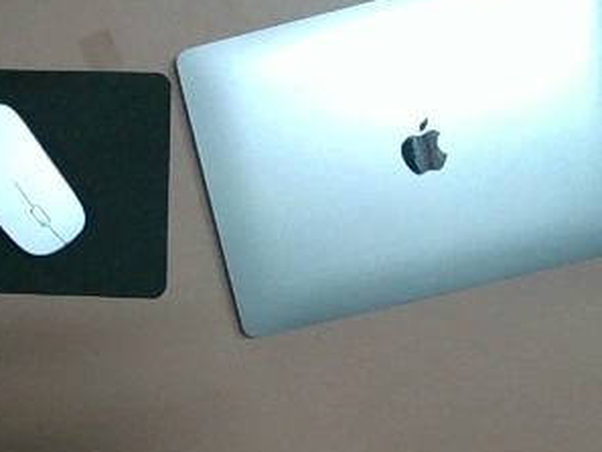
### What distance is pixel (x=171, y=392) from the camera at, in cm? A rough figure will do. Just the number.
57

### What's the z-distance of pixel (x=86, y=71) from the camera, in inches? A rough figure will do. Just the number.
21

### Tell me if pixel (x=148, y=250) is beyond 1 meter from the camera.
no

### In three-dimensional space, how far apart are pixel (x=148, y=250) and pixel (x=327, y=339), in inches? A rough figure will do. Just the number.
6

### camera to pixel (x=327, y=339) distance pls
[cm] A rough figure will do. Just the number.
58

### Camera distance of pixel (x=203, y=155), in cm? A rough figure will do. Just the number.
55

